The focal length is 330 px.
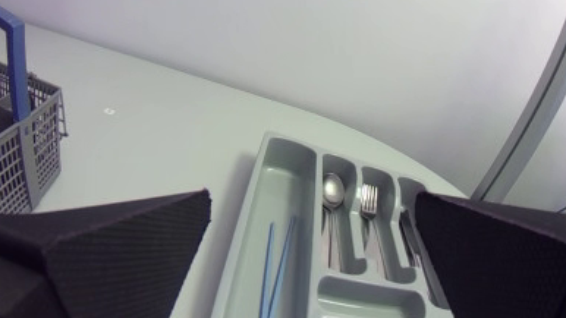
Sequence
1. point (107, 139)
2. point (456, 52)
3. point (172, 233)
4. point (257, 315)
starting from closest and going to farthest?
point (172, 233), point (257, 315), point (107, 139), point (456, 52)

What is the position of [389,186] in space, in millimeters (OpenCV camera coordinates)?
(168, 47, 512)

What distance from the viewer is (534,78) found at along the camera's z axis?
72.8cm

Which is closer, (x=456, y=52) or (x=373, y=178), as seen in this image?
(x=373, y=178)

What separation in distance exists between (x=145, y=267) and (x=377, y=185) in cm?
49.1

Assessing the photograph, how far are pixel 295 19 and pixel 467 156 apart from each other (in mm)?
619

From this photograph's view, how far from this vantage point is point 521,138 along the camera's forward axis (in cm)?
57.3

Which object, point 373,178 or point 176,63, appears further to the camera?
point 176,63

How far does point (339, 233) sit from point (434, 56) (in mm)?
526

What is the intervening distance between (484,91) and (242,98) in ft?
2.060

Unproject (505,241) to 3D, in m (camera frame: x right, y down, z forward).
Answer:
(0.049, 0.020, 0.062)

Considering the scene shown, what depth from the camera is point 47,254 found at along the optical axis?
0.046 meters

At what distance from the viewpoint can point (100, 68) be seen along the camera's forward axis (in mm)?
619

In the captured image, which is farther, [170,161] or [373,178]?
[373,178]

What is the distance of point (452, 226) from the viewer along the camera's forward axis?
86 mm

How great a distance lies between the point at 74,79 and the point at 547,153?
130.0 centimetres

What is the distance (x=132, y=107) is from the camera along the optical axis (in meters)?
0.547

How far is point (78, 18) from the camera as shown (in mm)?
686

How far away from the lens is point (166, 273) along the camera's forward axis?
0.281 feet

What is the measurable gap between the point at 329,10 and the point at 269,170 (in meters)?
0.392

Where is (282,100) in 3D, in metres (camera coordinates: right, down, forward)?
(-0.002, -0.140, 0.791)

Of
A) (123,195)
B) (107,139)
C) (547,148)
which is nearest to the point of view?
(123,195)

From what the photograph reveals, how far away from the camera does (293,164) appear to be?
52.8 centimetres
